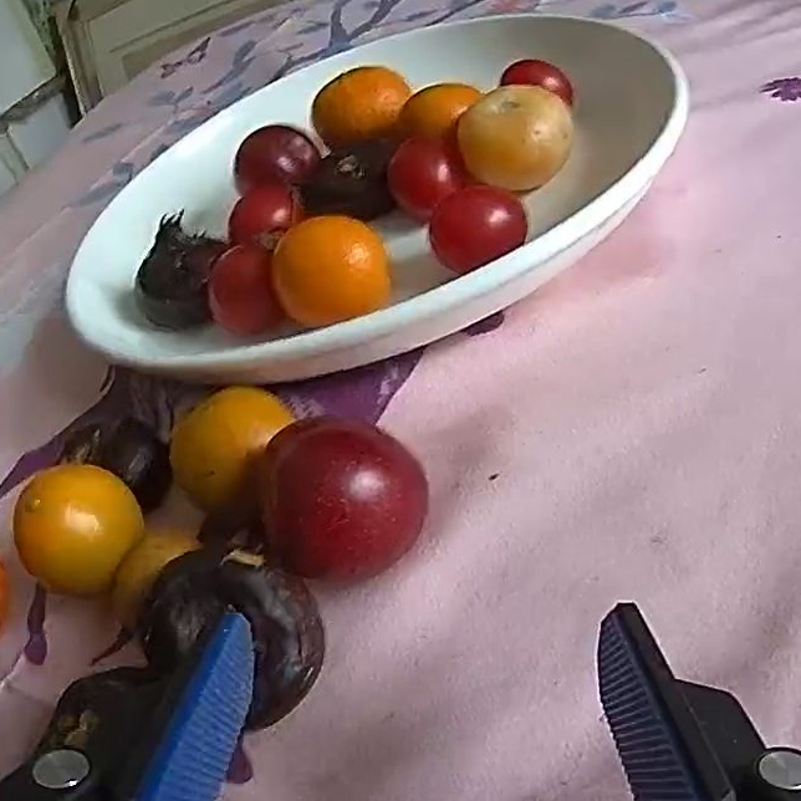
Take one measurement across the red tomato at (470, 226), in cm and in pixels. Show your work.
Real size ≈ 3.1 cm
Opposite edges: (430, 247), (520, 202)
Size in pixels = √((520 - 430)² + (247 - 202)²) = 101 px
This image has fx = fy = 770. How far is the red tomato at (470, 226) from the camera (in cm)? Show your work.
Distance from the camera = focal length · real size / size in pixels = 770 · 3.1 / 101 = 23.6 cm
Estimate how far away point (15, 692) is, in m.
0.192
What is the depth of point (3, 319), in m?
0.369
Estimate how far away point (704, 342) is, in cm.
20.3
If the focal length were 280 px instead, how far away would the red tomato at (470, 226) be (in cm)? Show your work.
Distance from the camera = focal length · real size / size in pixels = 280 · 3.1 / 101 = 8.6 cm
